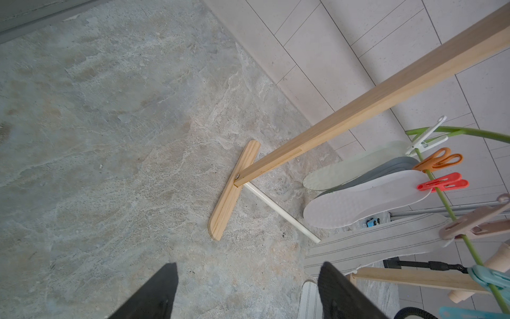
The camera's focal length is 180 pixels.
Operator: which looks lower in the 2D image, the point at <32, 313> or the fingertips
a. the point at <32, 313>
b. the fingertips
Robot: a.
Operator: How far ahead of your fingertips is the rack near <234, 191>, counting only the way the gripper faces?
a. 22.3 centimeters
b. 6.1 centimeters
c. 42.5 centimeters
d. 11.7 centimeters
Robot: a.
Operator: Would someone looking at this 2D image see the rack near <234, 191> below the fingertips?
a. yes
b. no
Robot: b.
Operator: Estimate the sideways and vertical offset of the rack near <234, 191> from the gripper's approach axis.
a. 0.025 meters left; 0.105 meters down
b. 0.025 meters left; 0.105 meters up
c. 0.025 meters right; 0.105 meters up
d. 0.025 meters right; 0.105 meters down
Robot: a.
